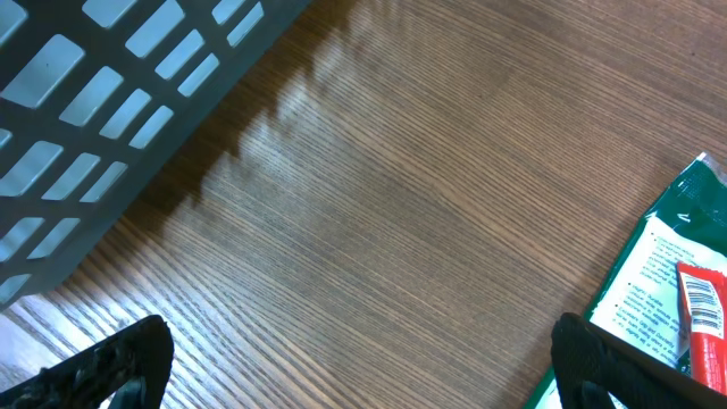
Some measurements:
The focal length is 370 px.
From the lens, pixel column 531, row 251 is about 23 centimetres away.
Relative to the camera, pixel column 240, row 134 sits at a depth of 24 centimetres.
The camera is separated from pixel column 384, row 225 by 23 centimetres.
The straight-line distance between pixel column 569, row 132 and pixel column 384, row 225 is 13 centimetres.
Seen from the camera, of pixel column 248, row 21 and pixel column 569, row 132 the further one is pixel column 569, row 132.
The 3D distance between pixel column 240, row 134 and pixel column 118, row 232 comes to 10 centimetres.
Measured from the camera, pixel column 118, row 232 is 24 centimetres away.
